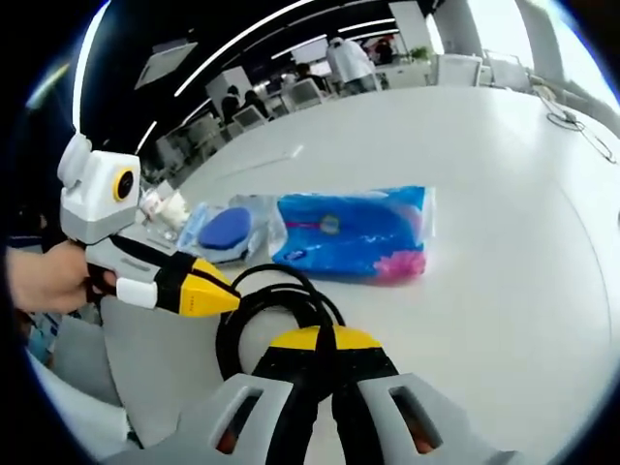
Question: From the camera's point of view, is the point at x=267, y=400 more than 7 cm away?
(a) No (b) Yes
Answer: a

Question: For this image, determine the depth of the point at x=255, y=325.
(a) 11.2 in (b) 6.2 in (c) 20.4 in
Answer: b

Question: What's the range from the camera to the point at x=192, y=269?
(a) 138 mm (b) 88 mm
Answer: a

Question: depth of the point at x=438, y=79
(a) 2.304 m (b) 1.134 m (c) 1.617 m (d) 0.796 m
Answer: d

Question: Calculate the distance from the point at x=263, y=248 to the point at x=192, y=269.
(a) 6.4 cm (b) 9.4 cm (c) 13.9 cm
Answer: b

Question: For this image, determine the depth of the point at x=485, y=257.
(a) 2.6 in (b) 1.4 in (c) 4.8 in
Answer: c

